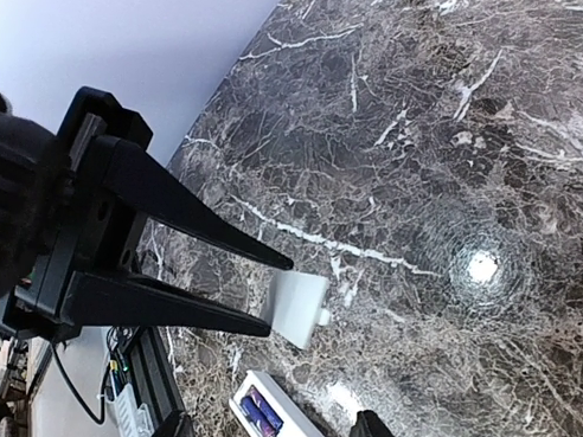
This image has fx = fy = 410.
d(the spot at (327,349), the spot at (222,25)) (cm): 58.7
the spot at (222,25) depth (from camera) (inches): 25.5
